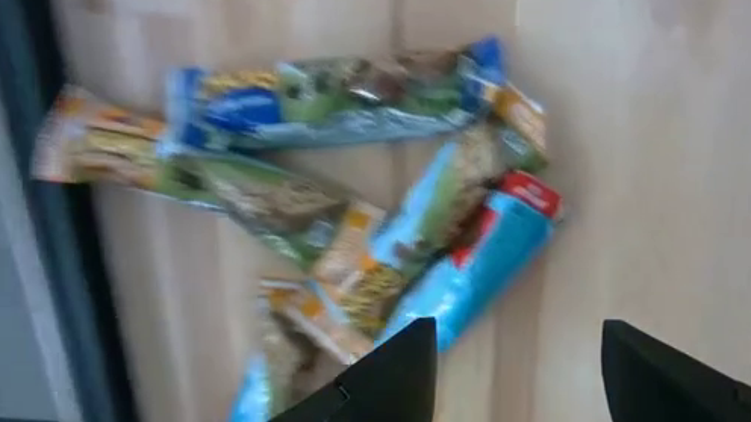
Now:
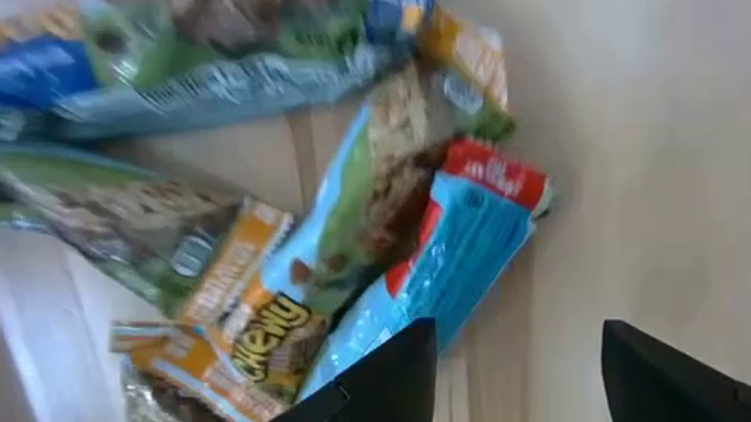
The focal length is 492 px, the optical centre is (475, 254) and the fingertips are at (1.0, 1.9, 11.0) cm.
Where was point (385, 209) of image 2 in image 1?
[460, 213]
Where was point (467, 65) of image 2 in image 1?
[519, 123]
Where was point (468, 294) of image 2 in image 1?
[505, 273]
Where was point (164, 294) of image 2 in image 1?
[303, 258]
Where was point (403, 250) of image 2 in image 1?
[465, 240]
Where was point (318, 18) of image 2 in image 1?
[429, 88]
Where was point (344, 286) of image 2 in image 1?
[424, 261]
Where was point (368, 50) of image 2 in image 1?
[461, 111]
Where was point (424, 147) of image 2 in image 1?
[490, 175]
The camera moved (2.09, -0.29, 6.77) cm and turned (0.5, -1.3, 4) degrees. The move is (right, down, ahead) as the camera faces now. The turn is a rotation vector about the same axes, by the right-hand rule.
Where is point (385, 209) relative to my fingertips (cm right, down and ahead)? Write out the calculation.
In image 1: (460, 213)
Lens distortion: small
With the camera's turn undone = (460, 213) rotated by (-0.5, 1.3, -4) degrees = (468, 218)
Parallax in x = 468 - 385 = 83 px
Pixels from centre = 468 - 475 = -7 px
Depth = (focal length * move right - pixels from centre * move ahead) / parallax = (492 * 2.09 - (-7) * 6.77) / 83 = (1028.28 - (-47.39)) / 83 = 1075.67 / 83 = 13.0 cm
Right of the camera = (x - centre x) * depth / focal length = (385 - 475) * 13.0 / 492 = -2.4 cm
Down from the camera = (y - centre y) * depth / focal length = (209 - 254) * 13.0 / 492 = -1.2 cm
Offset = (right, down, depth) - fingertips = (-2.4, -1.2, 13.0) - (1.0, 1.9, 11.0) = (-3.4, -3.1, 2.0) cm
Would closing now pinch that exact spot? no
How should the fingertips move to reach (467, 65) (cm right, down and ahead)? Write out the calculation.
In image 1: (519, 123)
Lens distortion: small
With the camera's turn undone = (519, 123) rotated by (-0.5, 1.3, -4) degrees = (521, 124)
Parallax in y = 124 - 65 = 59 px
Pixels from centre = 124 - 254 = -130 px
Depth = (focal length * move down - pixels from centre * move ahead) / parallax = (492 * (-0.29) - (-130) * 6.77) / 59 = (-142.68 - (-880.1)) / 59 = 737.42 / 59 = 12.5 cm
Right of the camera = (x - centre x) * depth / focal length = (467 - 475) * 12.5 / 492 = -0.2 cm
Down from the camera = (y - centre y) * depth / focal length = (65 - 254) * 12.5 / 492 = -4.8 cm
Offset = (right, down, depth) - fingertips = (-0.2, -4.8, 12.5) - (1.0, 1.9, 11.0) = (-1.2, -6.7, 1.5) cm
Would closing now pinch that exact spot? no
